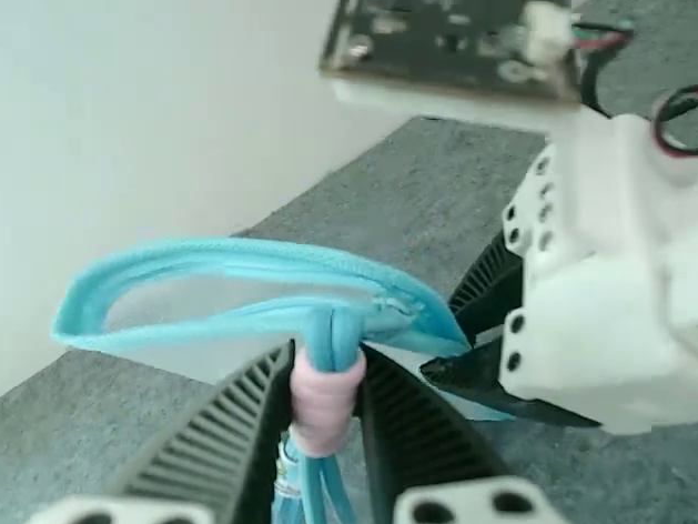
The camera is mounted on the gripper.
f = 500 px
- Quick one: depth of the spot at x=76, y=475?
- 381 mm.
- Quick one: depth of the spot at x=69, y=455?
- 399 mm.
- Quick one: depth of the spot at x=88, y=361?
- 465 mm.
